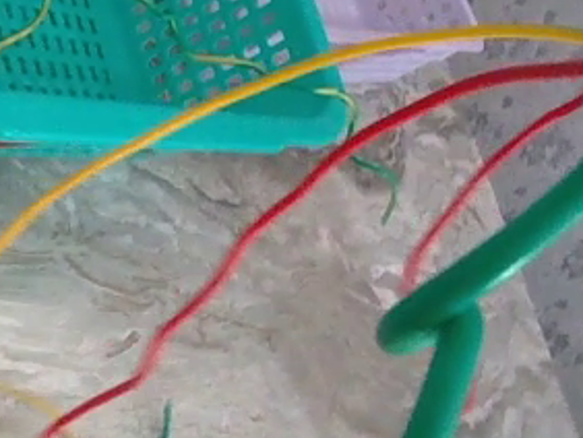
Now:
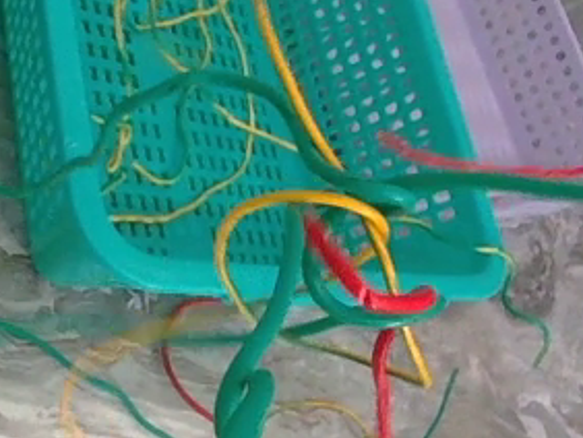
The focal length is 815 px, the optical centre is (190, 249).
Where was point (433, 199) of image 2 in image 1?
[265, 43]
